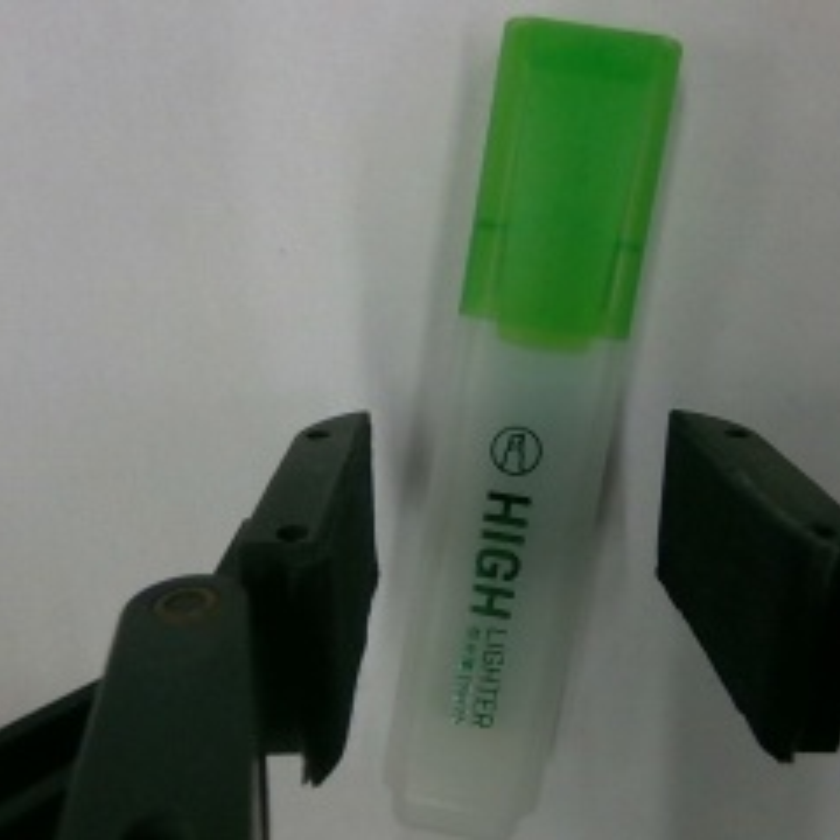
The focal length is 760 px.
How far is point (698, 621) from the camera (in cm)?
9.0
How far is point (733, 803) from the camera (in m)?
0.13
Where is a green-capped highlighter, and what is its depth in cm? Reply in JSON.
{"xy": [586, 89], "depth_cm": 10.1}
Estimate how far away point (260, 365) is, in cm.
12.2
